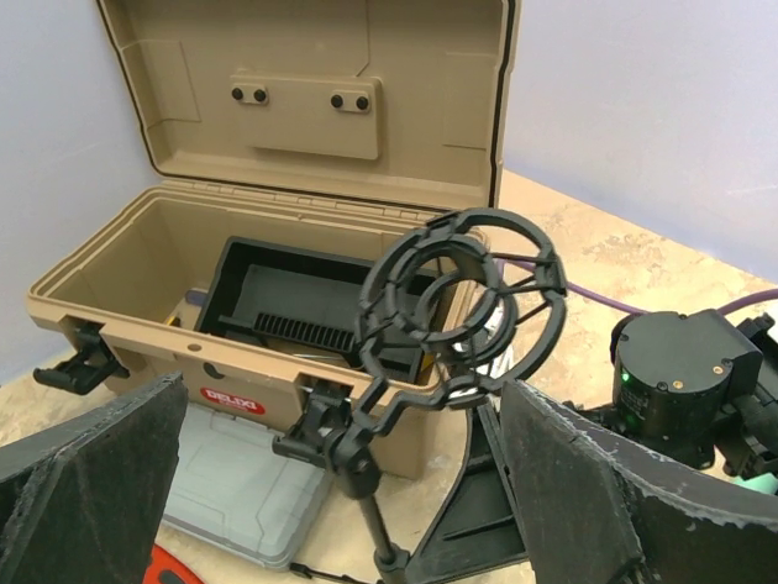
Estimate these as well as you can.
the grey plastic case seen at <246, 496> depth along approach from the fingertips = 11.4 centimetres
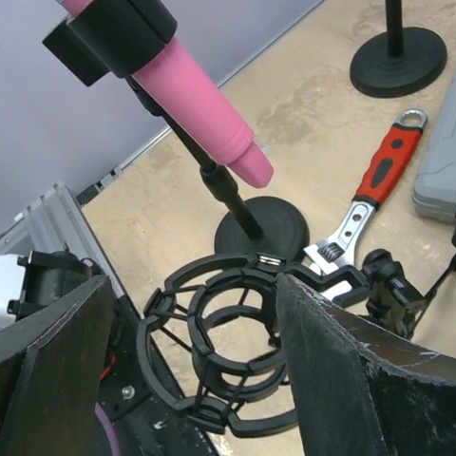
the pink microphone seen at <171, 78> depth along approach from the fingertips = 13.7 centimetres
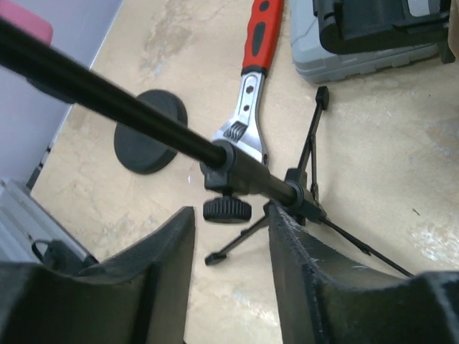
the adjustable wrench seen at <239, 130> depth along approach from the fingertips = 16.5 centimetres
